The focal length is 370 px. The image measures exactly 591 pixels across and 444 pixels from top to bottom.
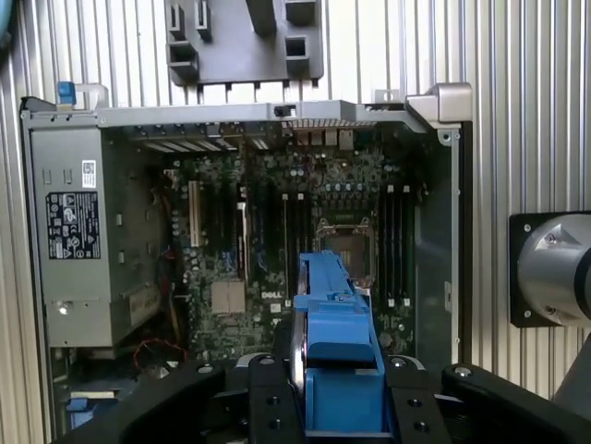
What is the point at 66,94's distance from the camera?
1.126 feet

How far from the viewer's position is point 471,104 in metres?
0.330

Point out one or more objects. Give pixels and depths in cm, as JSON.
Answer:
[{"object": "motherboard", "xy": [278, 240], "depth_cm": 49.4}, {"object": "power supply", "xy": [78, 236], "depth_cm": 34.7}, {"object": "CPU socket", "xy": [343, 241], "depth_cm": 49.5}]

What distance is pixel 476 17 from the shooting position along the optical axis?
0.498 meters

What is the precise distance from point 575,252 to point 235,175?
1.423ft

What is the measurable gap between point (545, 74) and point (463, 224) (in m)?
0.311

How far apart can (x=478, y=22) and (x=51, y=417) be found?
2.293 ft

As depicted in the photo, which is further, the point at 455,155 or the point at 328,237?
the point at 328,237

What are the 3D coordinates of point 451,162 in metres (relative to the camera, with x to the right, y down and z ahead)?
(0.149, -0.062, 0.347)

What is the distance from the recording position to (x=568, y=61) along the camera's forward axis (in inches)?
19.52

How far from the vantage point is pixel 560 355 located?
0.524 m

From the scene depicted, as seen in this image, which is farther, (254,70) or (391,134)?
(254,70)

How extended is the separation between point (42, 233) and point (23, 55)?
324 mm

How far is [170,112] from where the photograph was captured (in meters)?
0.334

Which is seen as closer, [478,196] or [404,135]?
[404,135]

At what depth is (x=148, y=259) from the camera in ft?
1.437

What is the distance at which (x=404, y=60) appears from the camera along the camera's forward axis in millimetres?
503

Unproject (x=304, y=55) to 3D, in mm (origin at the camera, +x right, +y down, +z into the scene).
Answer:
(12, -227, 481)
